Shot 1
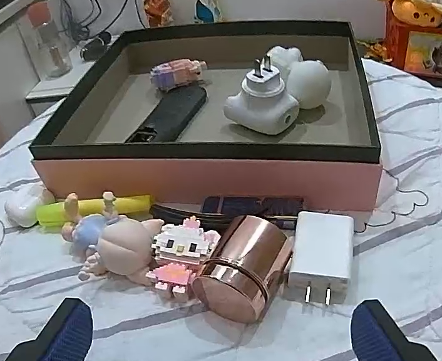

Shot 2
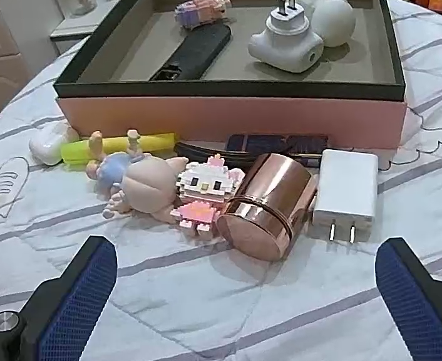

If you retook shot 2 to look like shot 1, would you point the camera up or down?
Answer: up
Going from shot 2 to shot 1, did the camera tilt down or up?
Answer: up
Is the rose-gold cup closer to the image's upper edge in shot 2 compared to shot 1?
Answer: yes
